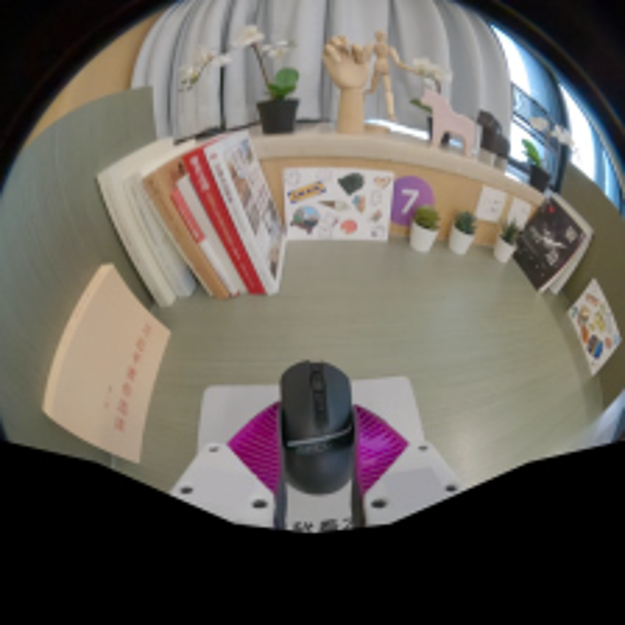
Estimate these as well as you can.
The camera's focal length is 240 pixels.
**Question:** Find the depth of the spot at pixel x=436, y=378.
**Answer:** It's 28.1 centimeters away.

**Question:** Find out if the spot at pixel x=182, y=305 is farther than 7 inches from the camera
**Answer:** Yes

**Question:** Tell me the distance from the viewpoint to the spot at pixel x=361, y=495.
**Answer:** It's roughly 6.6 centimeters from the lens.

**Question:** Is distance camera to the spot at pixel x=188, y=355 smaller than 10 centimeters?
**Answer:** No

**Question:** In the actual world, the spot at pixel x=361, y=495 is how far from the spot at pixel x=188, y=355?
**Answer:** About 30.7 centimeters apart.

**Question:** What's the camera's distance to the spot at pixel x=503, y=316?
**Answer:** 34.6 centimeters.

